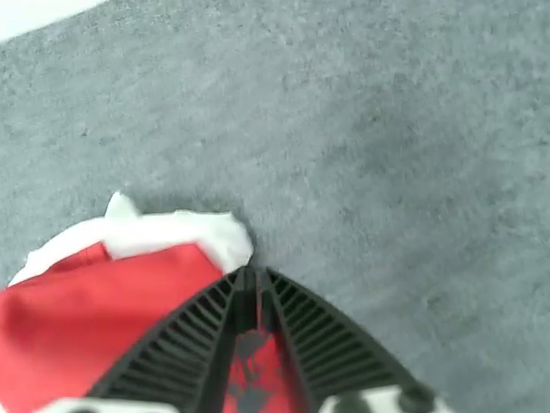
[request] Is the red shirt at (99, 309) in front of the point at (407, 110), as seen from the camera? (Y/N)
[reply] Y
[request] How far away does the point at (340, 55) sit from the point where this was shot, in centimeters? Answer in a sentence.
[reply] Judging by eye, the point at (340, 55) is 35.1 cm from the camera.
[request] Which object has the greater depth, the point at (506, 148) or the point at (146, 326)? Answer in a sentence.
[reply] Seen from the camera, of the point at (506, 148) and the point at (146, 326) the further one is the point at (506, 148).
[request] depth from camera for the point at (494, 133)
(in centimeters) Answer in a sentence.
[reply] The camera is separated from the point at (494, 133) by 31.8 cm.
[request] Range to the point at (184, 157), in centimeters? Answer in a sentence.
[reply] The point at (184, 157) lies at roughly 35.3 cm from the camera.
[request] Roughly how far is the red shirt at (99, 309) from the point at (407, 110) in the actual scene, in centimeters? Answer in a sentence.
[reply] Measured point to point, the red shirt at (99, 309) and the point at (407, 110) are 26.7 cm apart.
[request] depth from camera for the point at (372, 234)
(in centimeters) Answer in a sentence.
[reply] The point at (372, 234) has a depth from the camera of 31.6 cm.
